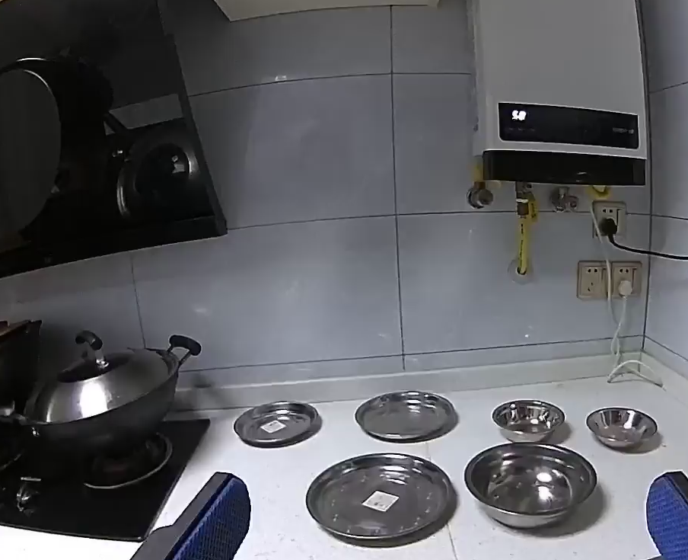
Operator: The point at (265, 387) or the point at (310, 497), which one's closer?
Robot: point at (310, 497)
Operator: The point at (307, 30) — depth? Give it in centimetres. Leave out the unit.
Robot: 82.1
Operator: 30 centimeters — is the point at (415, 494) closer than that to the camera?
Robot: no
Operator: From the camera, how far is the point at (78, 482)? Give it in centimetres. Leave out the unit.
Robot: 66.9
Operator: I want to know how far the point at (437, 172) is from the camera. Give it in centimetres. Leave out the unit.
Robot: 85.7
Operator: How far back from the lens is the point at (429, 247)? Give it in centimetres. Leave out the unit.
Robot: 88.1
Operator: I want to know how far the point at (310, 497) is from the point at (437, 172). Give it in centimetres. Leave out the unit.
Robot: 60.8
